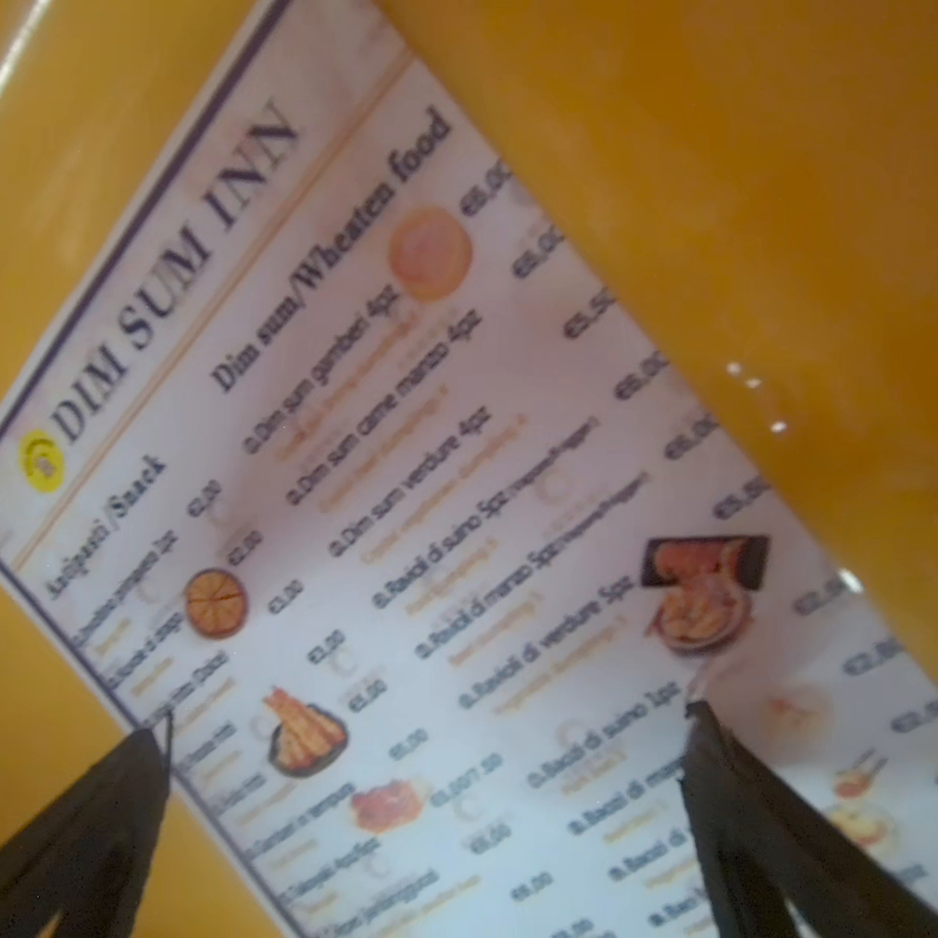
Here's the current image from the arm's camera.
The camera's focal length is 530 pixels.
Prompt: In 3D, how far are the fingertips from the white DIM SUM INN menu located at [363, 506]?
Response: 0.044 m

